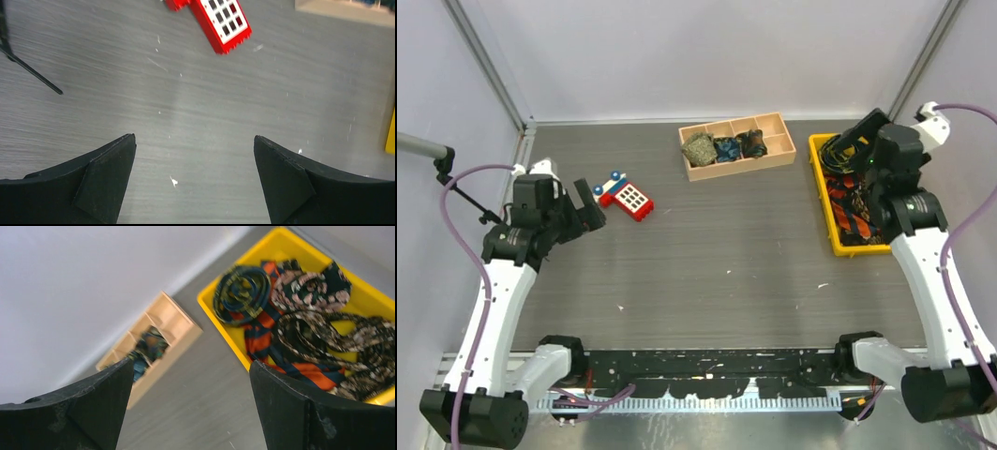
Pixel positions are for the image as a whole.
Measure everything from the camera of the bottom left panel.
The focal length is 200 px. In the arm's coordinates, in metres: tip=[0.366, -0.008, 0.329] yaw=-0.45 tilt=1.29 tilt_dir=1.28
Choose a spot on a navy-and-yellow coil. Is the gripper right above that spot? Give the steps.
Navy-and-yellow coil: at (242, 293)
Where the gripper would land: (269, 399)
Gap right in the image ≈ -0.019 m
Gap up in the image ≈ 0.230 m
Image right, in the arm's axes = (cos(yaw), sin(yaw)) = (cos(-0.45), sin(-0.45)) = (0.900, -0.435)
Image up, in the arm's axes = (-sin(yaw), cos(yaw)) = (0.435, 0.900)
Move = gap right × image right + gap up × image up = -0.019 × (0.900, -0.435) + 0.230 × (0.435, 0.900) = (0.083, 0.215) m
New position = tip + move = (0.366, -0.008) + (0.083, 0.215) = (0.449, 0.207) m
Distance to move = √(0.083² + 0.215²) = 0.230 m
Lined up (within 0.02 m)? 0.230 ≥ 0.02, so no
